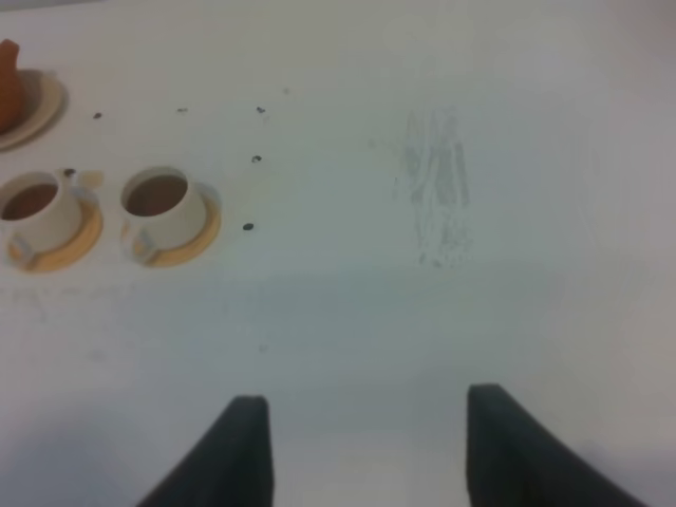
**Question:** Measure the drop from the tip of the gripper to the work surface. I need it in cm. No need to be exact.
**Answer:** 24 cm.

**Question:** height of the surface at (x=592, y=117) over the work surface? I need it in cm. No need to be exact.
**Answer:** 0 cm.

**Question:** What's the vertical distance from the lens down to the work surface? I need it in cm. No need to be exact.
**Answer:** 35 cm.

